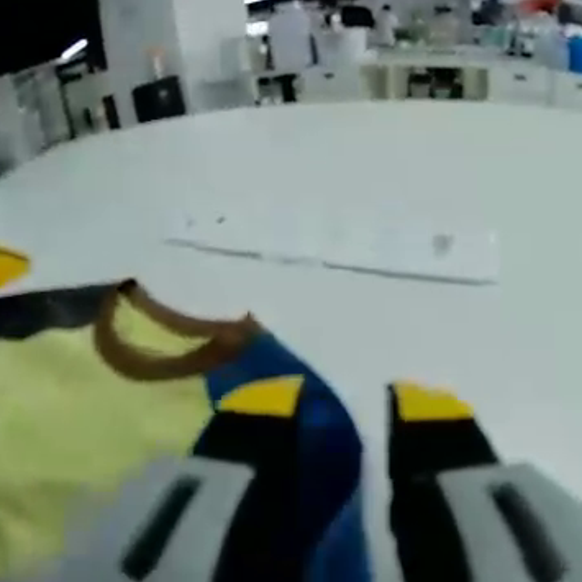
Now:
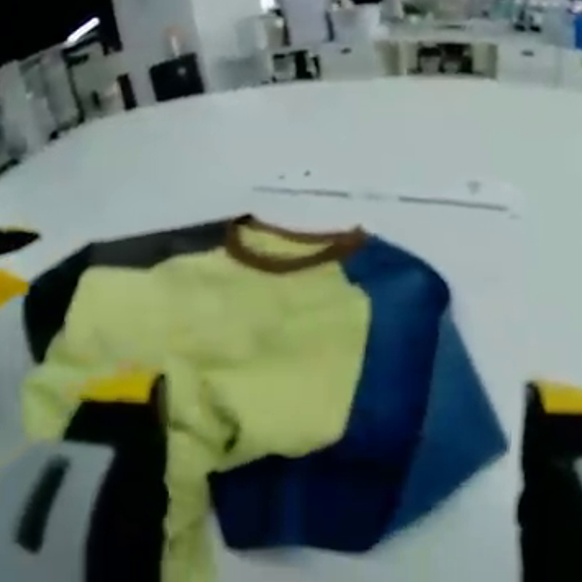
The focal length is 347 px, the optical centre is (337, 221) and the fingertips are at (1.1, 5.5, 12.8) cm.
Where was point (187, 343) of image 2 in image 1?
[28, 453]
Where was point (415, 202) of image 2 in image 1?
[351, 270]
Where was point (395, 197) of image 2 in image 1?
[321, 263]
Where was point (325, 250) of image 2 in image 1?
[198, 349]
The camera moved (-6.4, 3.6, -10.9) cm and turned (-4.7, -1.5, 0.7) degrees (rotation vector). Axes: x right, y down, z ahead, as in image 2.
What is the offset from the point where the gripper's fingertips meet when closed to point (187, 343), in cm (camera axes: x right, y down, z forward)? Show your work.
Match in image 1: (28, 453)
Lens distortion: too large to triangulate
Estimated depth ≈ 22.4 cm
Right of the camera ≈ -10.9 cm
Down from the camera ≈ 8.9 cm
Offset = (right, down, depth) − fingertips = (-10.9, 8.9, 22.4) − (1.1, 5.5, 12.8) = (-12.0, 3.4, 9.6) cm
Between the fingers? no
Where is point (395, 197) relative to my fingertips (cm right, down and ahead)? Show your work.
Match in image 1: (321, 263)
Lens distortion: small
With the camera's turn undone = (321, 263) rotated by (4.7, 1.5, -0.7) degrees = (331, 234)
Disparity in x = 331 − 395 = -64 px
Pixels from centre = 331 − 337 = -6 px
Depth = (focal length × move right − pixels from centre × move ahead) / disparity = (347 × (-6.4) − (-6) × (-10.9)) / (-64) = (-2220.8 − 65.4) / (-64) = -2286.2 / (-64) = 35.7 cm
Right of the camera = (x − centre x) × depth / focal length = (395 − 337) × 35.7 / 347 = 6.0 cm
Down from the camera = (y − centre y) × depth / focal length = (197 − 221) × 35.7 / 347 = -2.5 cm
Offset = (right, down, depth) − fingertips = (6.0, -2.5, 35.7) − (1.1, 5.5, 12.8) = (4.9, -8.0, 22.9) cm
Between the fingers? no
